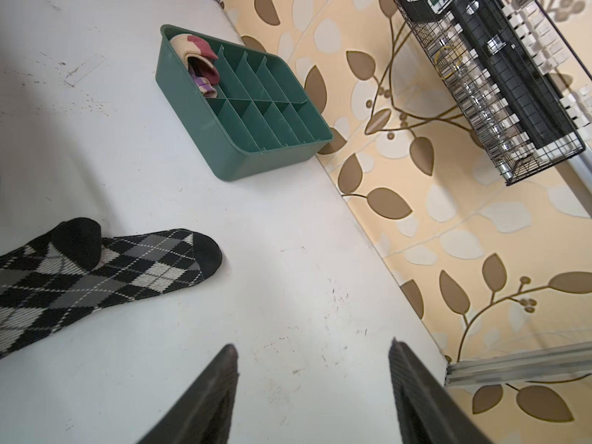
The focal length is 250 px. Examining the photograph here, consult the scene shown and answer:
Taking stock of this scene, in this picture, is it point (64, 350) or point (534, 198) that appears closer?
point (64, 350)

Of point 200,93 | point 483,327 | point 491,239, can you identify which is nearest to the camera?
point 200,93

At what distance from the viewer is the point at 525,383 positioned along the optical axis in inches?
19.72

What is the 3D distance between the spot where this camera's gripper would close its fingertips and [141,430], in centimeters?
24.4

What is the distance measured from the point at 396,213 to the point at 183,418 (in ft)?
2.010

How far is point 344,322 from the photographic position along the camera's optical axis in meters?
0.451

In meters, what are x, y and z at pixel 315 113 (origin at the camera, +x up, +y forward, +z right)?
(0.243, 0.587, 0.050)

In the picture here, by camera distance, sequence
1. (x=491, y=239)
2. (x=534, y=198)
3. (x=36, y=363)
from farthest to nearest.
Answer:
(x=491, y=239), (x=534, y=198), (x=36, y=363)

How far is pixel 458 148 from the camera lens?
0.490m

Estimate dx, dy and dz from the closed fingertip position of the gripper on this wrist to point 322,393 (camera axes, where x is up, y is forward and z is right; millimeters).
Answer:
(-183, 268, 33)

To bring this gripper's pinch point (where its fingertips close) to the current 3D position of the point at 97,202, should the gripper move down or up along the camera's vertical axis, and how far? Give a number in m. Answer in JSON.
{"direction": "up", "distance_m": 0.070}

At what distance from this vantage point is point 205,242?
1.138 ft

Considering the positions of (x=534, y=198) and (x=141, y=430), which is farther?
(x=534, y=198)

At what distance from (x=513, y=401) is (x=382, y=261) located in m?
0.365

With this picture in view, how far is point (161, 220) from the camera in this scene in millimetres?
340

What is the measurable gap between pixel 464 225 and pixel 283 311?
0.429 m

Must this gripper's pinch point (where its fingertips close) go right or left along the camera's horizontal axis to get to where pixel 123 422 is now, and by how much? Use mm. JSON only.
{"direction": "left", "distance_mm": 159}

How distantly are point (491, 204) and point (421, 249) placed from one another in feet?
0.575

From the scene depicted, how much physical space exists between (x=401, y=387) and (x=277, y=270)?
0.341 meters

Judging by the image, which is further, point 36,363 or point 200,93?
point 200,93

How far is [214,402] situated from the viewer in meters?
0.077

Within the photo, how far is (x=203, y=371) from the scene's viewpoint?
0.261ft

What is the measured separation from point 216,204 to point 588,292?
0.690 metres

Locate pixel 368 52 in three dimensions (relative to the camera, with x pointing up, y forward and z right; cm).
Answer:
(35.9, 54.2, 16.6)

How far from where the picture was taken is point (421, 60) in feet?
1.595

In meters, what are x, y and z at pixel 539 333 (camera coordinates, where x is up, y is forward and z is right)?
(-0.221, 0.491, 0.516)

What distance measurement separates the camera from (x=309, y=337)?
39.3 cm
